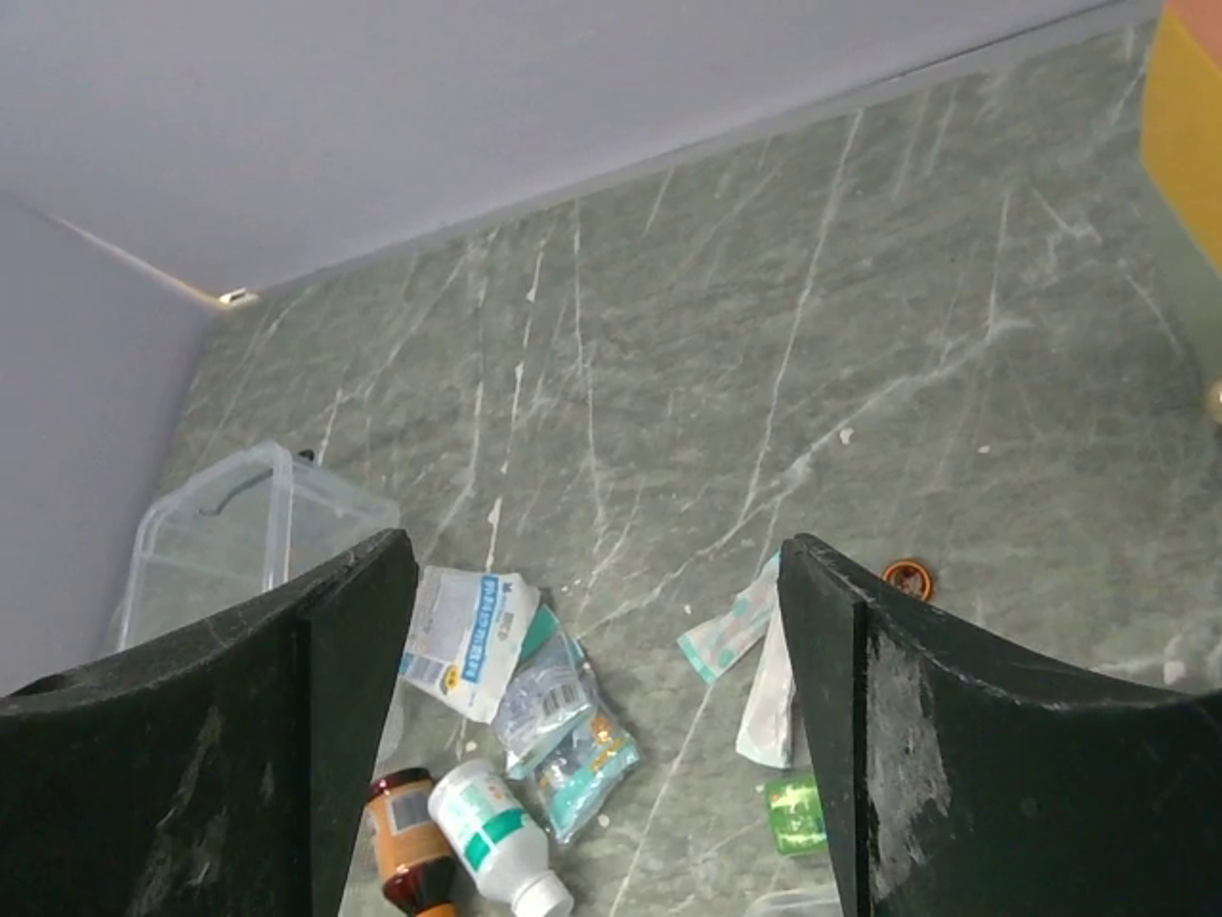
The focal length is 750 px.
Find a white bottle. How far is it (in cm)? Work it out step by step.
Position in the image: (499, 841)
Opposite edges: (467, 870), (537, 826)
Size in pixels = √((537 − 467)² + (870 − 826)²) = 83 px
True size ≈ 4.4 cm
Distance from the camera = focal length × true size ÷ size in pixels = 750 × 4.4 ÷ 83 = 39.8 cm
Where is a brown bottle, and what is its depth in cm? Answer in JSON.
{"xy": [417, 864], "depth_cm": 44.1}
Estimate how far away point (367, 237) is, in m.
0.781
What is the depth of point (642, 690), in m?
0.453
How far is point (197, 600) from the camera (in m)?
0.590
